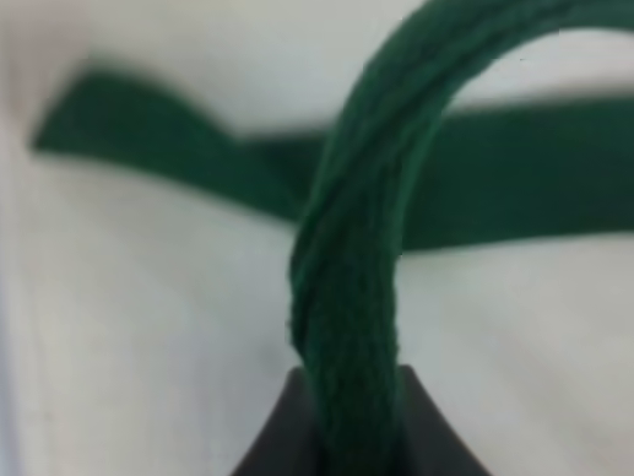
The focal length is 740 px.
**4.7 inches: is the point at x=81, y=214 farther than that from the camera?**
Yes

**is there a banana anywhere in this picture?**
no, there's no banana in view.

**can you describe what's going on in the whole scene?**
a long dark green strip of what looks like fabric curves up from the gripper's dark jaws at the bottom and bends off to the right. more flat green material lies behind it on a pale, off-white surface. the picture is pretty blurry overall.

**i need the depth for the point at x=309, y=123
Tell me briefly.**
Depth: 9.4 inches.

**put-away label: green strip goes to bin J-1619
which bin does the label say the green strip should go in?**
it should go in bin J-1619.

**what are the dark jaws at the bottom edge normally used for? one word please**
gripping

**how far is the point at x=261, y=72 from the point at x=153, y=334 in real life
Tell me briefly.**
Roughly 3.7 inches in a straight line.

